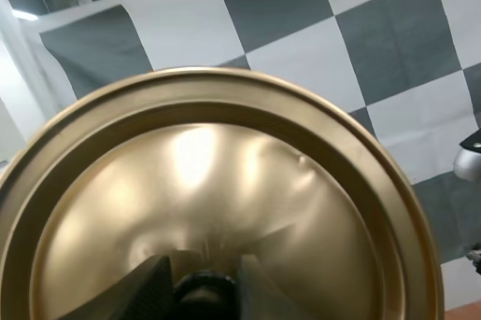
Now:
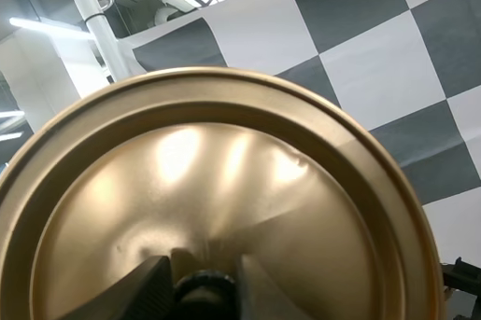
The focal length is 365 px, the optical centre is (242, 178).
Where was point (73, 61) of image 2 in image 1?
out of view
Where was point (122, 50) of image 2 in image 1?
[26, 33]
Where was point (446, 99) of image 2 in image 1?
[366, 106]
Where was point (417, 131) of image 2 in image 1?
hidden
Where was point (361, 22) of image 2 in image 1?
[288, 25]
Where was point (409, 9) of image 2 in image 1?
[334, 16]
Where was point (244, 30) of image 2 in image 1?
[167, 22]
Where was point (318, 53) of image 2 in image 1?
[245, 53]
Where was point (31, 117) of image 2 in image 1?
out of view
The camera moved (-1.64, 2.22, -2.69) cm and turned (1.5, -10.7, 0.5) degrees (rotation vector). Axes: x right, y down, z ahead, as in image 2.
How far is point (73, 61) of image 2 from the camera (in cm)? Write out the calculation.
Match in image 1: out of view, so can't triangulate
Depth by eye ≈ 432.8 cm
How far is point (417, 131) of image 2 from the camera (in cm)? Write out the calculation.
Match in image 1: hidden, so can't triangulate
Depth by eye ≈ 60.7 cm
